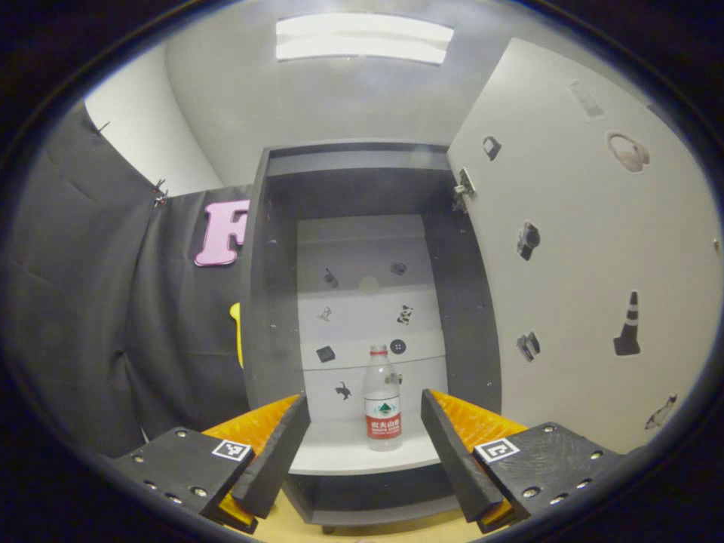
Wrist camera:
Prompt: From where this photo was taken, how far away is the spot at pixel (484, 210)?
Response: The camera is 307 mm from the spot at pixel (484, 210).

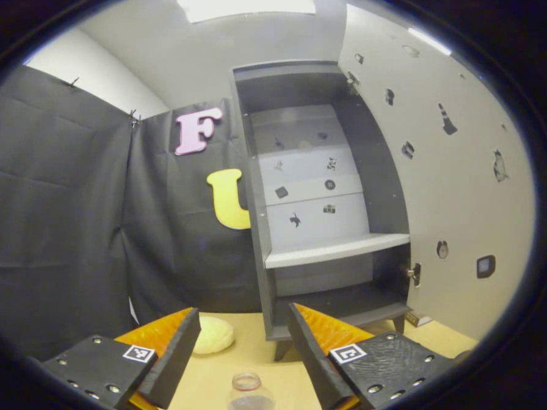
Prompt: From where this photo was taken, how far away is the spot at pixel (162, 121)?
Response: The camera is 904 mm from the spot at pixel (162, 121).

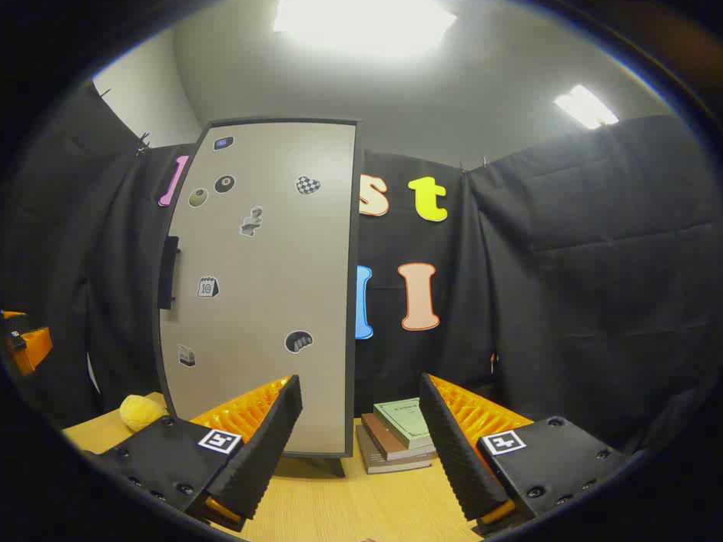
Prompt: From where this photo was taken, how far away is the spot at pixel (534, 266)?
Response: The camera is 735 mm from the spot at pixel (534, 266).

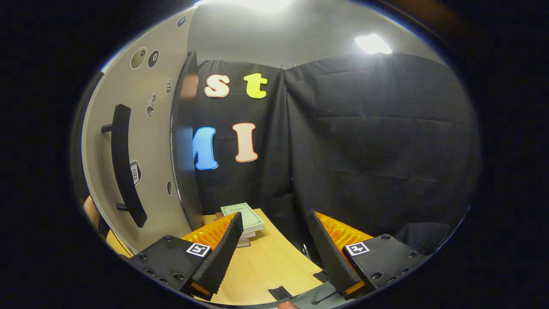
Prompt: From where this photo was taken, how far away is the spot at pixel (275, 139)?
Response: The camera is 1022 mm from the spot at pixel (275, 139).

